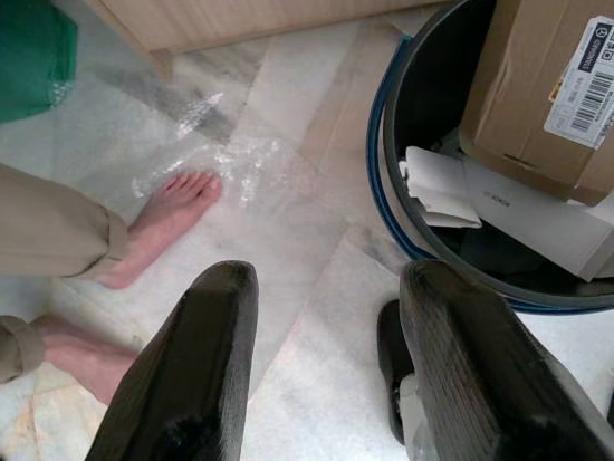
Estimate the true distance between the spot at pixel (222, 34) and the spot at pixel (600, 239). 0.545 metres
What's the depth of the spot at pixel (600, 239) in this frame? 0.413 metres
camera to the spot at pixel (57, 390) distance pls 0.695 metres
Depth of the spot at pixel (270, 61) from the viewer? 0.705 metres
